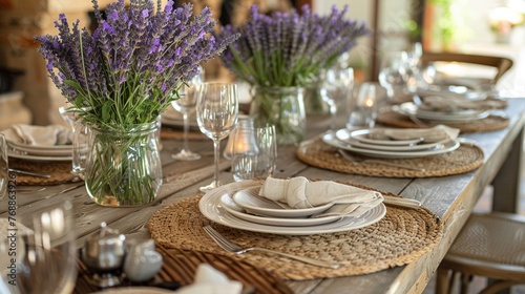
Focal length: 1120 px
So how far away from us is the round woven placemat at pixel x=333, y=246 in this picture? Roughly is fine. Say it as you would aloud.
one hundred fifty-one centimetres

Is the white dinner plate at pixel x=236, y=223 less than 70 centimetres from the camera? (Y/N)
N

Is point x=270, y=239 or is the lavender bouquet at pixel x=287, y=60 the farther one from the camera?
the lavender bouquet at pixel x=287, y=60

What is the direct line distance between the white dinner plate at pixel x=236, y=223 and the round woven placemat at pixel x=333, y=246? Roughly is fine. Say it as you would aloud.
fourteen centimetres

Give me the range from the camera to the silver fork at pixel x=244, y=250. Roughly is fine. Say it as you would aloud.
one hundred forty-eight centimetres

